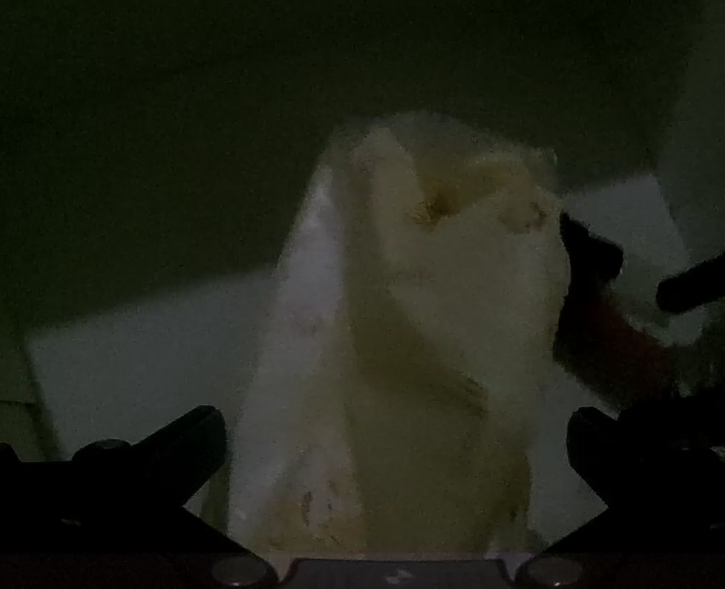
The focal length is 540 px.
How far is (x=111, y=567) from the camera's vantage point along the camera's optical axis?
0.193ft

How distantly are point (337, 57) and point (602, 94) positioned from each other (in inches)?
6.18

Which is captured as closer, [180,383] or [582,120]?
[180,383]

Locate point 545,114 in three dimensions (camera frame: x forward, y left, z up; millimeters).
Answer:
(254, -93, 93)

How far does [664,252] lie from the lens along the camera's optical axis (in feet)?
0.86

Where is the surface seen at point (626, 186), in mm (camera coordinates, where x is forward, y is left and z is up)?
(263, -143, 59)

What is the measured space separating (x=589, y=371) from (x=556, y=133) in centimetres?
12.2

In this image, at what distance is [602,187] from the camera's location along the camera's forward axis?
0.842 ft

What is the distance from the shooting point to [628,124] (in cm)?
27.4

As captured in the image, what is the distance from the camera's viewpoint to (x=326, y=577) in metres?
0.06

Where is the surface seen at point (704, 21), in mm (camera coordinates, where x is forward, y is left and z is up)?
(215, -180, 145)

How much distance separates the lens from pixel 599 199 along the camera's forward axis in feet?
0.84

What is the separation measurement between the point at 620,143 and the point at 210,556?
0.946 ft

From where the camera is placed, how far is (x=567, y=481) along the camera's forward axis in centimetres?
22.8

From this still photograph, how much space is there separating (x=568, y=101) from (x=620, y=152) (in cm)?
4.1

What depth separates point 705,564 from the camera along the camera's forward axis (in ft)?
0.17

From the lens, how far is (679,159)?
26.0 cm

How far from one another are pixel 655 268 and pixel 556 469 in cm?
12.2

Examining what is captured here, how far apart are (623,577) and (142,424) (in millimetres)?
165
